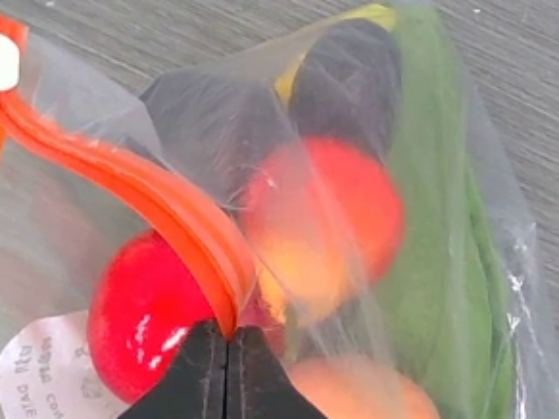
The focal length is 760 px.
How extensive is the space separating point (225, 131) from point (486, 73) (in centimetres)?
13.0

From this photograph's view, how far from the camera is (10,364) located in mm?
266

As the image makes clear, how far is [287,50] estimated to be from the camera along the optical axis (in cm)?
37.8

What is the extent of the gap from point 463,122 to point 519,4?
2.59 inches

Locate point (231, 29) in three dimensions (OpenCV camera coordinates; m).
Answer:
(-0.024, -0.090, 0.384)

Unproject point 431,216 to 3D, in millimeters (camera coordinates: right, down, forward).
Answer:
(71, 3, 358)

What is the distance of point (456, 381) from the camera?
0.339 metres

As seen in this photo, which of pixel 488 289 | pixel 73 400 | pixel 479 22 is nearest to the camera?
pixel 73 400

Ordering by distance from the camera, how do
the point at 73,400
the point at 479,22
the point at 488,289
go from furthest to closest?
the point at 479,22 > the point at 488,289 > the point at 73,400

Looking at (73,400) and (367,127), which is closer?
(73,400)

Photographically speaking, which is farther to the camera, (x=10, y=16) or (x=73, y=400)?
(x=10, y=16)

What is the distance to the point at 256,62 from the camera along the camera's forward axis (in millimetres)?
378

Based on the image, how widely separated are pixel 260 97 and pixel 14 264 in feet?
0.483

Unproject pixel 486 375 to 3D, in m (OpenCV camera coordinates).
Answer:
(0.094, 0.075, 0.343)

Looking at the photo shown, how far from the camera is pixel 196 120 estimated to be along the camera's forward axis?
14.55 inches

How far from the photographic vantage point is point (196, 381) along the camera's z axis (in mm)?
109

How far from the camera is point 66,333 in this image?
0.287 metres

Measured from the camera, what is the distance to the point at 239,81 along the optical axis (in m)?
0.375

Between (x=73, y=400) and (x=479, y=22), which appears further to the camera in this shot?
(x=479, y=22)

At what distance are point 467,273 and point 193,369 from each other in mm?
259

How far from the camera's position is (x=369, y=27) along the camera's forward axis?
0.379 meters

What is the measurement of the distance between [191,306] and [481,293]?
0.152 m
